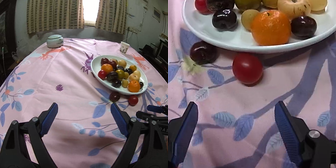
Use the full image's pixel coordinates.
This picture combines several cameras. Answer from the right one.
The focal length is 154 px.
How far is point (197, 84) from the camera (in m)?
0.175
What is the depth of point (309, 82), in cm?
15.3
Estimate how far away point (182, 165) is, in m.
0.127
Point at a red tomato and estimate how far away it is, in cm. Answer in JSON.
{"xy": [247, 68], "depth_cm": 15.1}
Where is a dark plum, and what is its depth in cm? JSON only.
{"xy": [203, 52], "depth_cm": 18.3}
